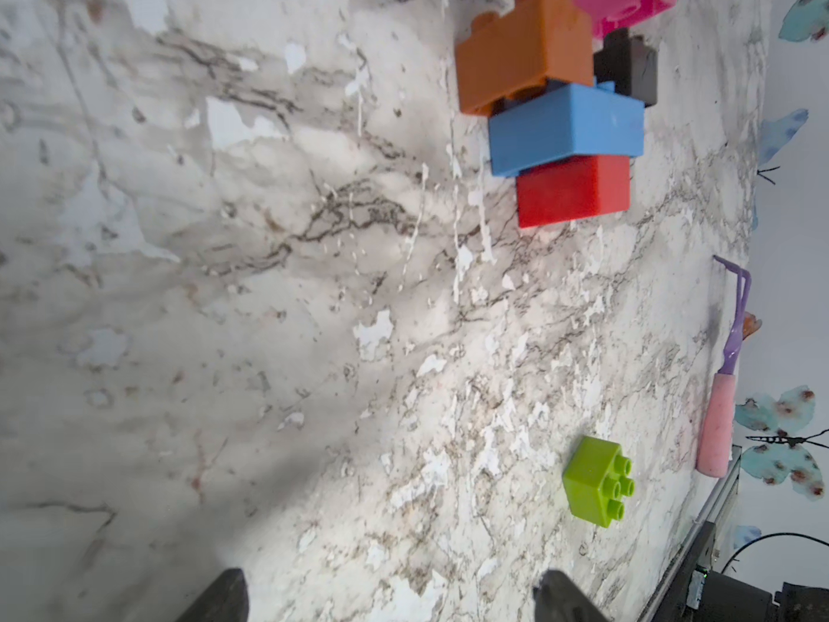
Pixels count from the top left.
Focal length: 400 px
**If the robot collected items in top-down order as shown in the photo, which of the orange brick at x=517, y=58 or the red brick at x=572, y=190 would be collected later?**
the red brick

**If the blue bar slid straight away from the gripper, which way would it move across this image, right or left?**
right

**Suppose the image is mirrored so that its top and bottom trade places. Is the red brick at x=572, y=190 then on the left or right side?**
right

